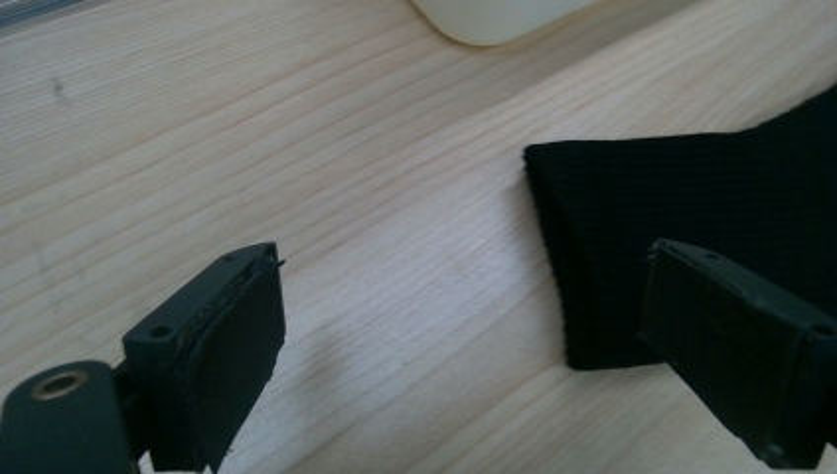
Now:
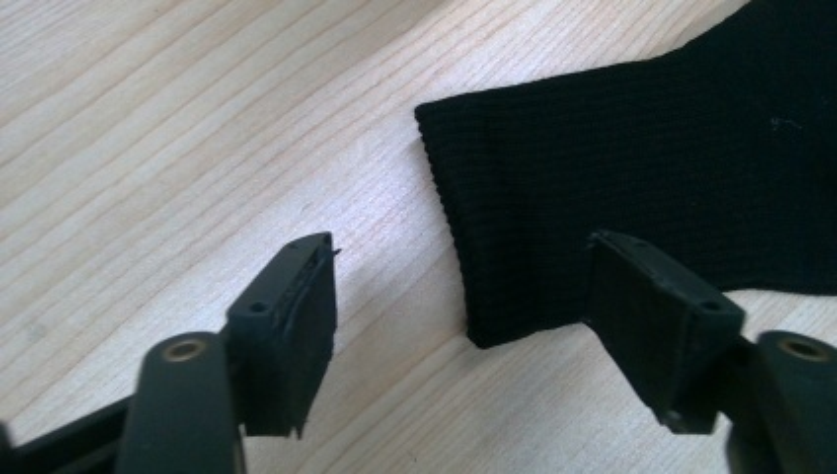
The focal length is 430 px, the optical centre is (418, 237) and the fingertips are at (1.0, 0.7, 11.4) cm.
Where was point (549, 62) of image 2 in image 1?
[633, 132]
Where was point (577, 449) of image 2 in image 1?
out of view
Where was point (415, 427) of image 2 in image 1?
[508, 461]
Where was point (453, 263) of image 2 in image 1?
[551, 292]
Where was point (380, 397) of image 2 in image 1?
[472, 422]
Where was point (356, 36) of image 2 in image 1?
[464, 97]
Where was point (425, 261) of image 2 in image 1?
[522, 290]
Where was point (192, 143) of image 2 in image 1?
[315, 164]
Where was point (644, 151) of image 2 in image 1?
[733, 207]
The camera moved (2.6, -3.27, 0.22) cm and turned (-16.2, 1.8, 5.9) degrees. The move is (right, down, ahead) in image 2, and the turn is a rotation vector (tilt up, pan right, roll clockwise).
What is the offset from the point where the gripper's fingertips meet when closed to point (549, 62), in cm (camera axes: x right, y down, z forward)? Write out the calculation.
Match in image 1: (633, 132)
Lens distortion: small
Without the rotation = (633, 132) rotated by (16.2, -1.8, -5.9) degrees = (623, -32)
Disparity in y = -32 - 62 = -94 px
Pixels from centre = -32 - 237 = -269 px
Depth = (focal length * move down - pixels from centre * move ahead) / disparity = (430 * (-3.27) - (-269) * 0.22) / (-94) = (-1406.1 - (-59.18)) / (-94) = -1346.92 / (-94) = 14.3 cm
Right of the camera = (x - centre x) * depth / focal length = (549 - 418) * 14.3 / 430 = 4.4 cm
Down from the camera = (y - centre y) * depth / focal length = (62 - 237) * 14.3 / 430 = -5.8 cm
From the fingertips = (right, down, depth) - fingertips = (4.4, -5.8, 14.3) - (1.0, 0.7, 11.4) = (3.4, -6.5, 2.9) cm
Would closing now pinch that exact spot? no
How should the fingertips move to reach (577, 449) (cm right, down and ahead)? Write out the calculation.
Match in image 1: out of view, so can't triangulate
Depth by eye: about 12.6 cm
Right of the camera = (x - centre x) * depth / focal length = (577 - 418) * 12.6 / 430 = 4.7 cm
Down from the camera = (y - centre y) * depth / focal length = (449 - 237) * 12.6 / 430 = 6.2 cm
From the fingertips = (right, down, depth) - fingertips = (4.7, 6.2, 12.6) - (1.0, 0.7, 11.4) = (3.7, 5.5, 1.2) cm
Would closing now pinch that exact spot? no
